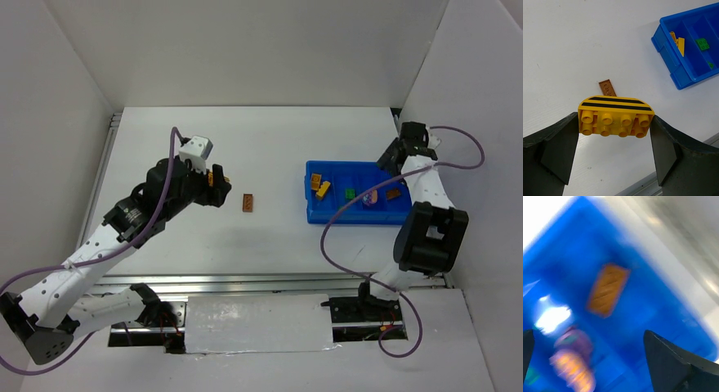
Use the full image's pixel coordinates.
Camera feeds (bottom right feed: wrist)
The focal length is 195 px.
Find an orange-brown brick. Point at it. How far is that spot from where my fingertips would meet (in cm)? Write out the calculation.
Where the fingertips would meet: pixel (587, 334), depth ≈ 14.9 cm
Orange-brown brick: pixel (607, 289), depth ≈ 24.6 cm
Ahead = object depth - fingertip depth = 24.6 - 14.9 = 9.7 cm
Right of the fingertips ≈ 2.1 cm
Down from the fingertips ≈ -4.5 cm
Distance = √(ahead² + right² + down²) = √(9.7² + 2.1² + (-4.5)²) = 10.9 cm
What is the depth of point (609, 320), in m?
0.265
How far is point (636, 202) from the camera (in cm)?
24.1
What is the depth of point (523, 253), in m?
0.173
